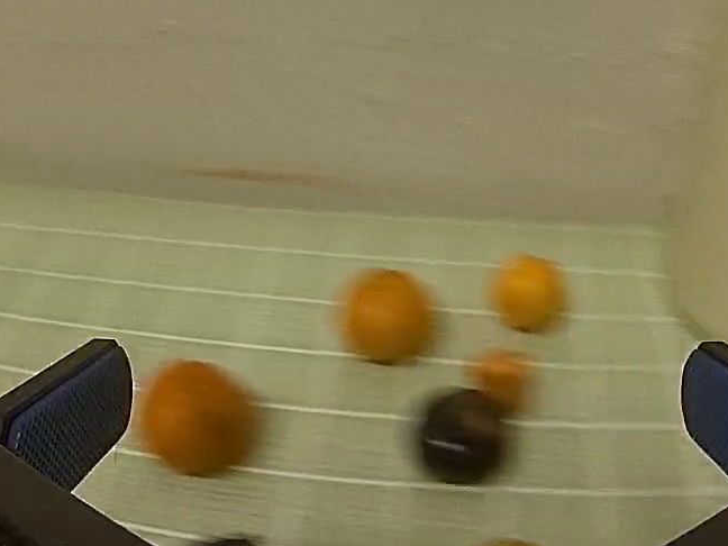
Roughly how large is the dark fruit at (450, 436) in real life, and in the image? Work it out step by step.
Real size ≈ 3.1 cm
Edges: (418, 436), (506, 436)
Size in pixels = 506 - 418 = 88 px
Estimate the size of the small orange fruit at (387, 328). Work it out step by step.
Real size ≈ 3.8 cm
Edges: (387, 270), (387, 363)
Size in pixels = 363 - 270 = 93 px
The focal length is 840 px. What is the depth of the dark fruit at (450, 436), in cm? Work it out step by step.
Depth = focal length × real size / size in pixels = 840 × 3.1 / 88 = 29.6 cm
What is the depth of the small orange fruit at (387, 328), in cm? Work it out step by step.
Depth = focal length × real size / size in pixels = 840 × 3.8 / 93 = 34.3 cm
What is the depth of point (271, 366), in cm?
33.6
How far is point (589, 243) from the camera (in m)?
0.414
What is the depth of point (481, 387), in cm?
30.8
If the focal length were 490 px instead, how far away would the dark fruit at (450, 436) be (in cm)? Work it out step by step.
Depth = focal length × real size / size in pixels = 490 × 3.1 / 88 = 17.3 cm
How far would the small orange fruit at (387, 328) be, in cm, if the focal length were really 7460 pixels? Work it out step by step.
Depth = focal length × real size / size in pixels = 7460 × 3.8 / 93 = 304.8 cm
